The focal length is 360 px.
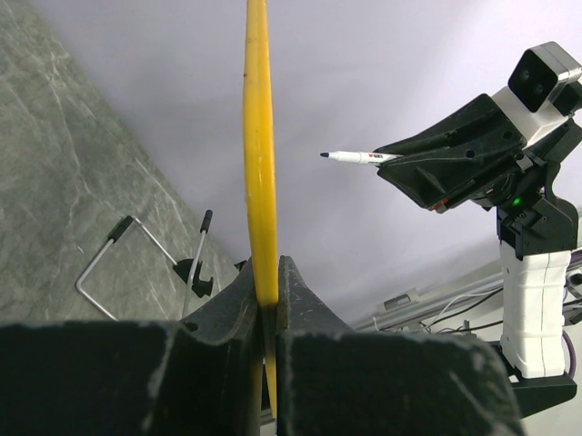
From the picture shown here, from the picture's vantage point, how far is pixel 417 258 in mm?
808

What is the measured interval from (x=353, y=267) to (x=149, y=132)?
0.507 meters

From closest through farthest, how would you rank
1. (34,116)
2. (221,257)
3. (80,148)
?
(34,116) → (80,148) → (221,257)

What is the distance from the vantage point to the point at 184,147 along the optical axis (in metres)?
0.643

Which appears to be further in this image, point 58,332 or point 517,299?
point 517,299

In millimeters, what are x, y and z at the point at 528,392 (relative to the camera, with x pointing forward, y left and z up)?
(442, -300, -217)

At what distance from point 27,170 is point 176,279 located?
24.0 cm

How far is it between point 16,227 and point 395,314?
0.749 m

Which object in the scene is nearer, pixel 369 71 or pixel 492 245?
pixel 369 71

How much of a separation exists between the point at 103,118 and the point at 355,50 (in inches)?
16.23

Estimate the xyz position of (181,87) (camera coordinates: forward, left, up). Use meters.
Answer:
(0.591, 0.181, 0.221)

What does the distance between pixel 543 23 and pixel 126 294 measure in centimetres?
74.4

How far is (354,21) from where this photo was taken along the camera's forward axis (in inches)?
21.75

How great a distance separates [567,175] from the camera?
27.77 inches

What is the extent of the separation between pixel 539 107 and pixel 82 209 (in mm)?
487

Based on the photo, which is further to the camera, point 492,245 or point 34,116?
point 492,245

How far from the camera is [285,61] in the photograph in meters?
0.579

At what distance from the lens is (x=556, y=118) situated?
0.990 feet

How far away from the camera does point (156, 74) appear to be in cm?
57.8

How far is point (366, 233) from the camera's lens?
0.764 metres

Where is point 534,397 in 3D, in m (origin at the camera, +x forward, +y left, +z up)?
(0.443, -0.308, -0.223)

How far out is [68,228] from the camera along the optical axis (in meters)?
0.398

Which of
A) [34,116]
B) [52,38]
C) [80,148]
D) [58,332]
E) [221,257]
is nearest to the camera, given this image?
[58,332]
